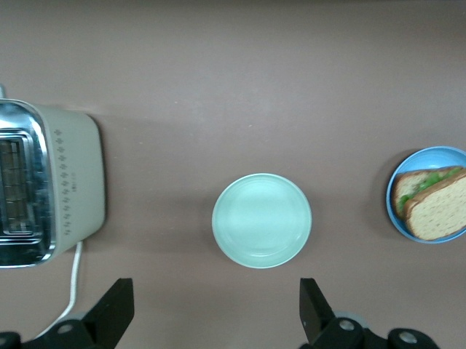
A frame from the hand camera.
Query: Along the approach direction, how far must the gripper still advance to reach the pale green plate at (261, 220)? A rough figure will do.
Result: approx. 42cm
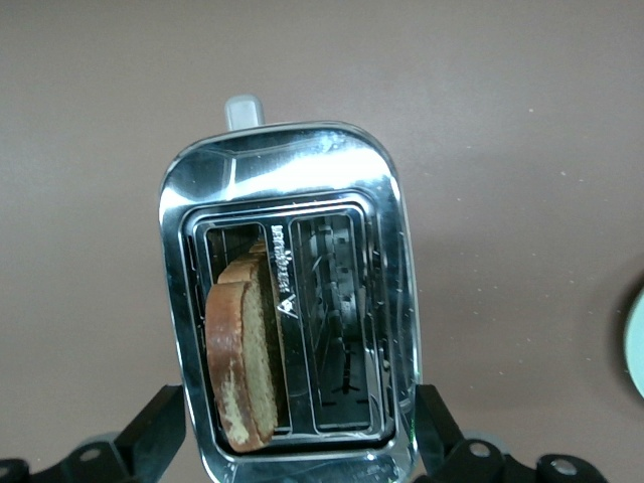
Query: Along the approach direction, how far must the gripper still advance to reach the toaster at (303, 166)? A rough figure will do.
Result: approx. 7cm
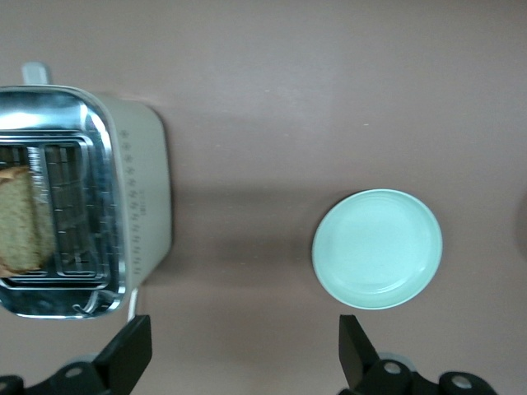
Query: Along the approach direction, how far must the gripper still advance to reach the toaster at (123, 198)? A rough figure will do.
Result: approx. 17cm
